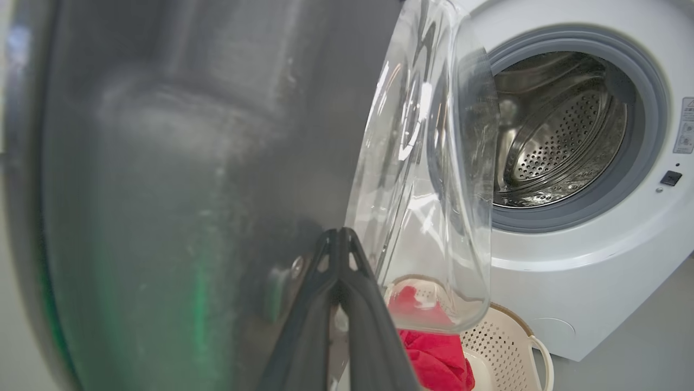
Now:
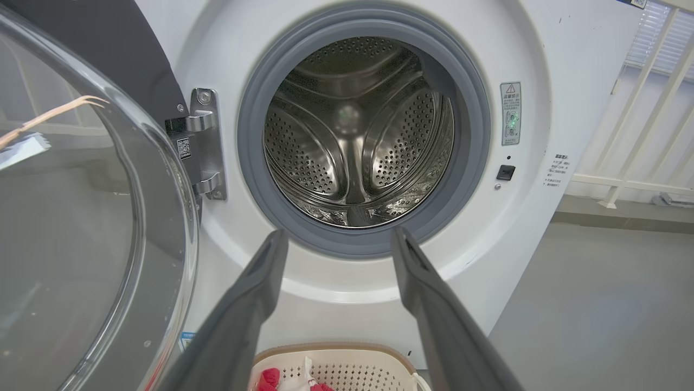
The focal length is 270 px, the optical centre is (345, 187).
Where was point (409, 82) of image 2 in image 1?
[577, 83]
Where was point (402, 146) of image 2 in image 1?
[554, 144]
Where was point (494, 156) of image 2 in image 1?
[662, 161]
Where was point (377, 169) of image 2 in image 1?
[521, 162]
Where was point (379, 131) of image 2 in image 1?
[535, 126]
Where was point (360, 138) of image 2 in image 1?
[512, 130]
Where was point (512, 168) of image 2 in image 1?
[678, 175]
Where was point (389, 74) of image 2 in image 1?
[558, 74]
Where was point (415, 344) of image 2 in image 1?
[534, 319]
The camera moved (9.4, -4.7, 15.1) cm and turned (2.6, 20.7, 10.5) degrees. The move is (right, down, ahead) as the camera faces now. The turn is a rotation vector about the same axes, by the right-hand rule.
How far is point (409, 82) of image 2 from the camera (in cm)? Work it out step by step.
Match in image 1: (577, 83)
Lens distortion: too large to triangulate
Estimated depth: about 57.8 cm
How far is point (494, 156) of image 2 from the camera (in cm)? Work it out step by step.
Match in image 1: (662, 161)
Lens distortion: too large to triangulate
Estimated depth: about 35.1 cm
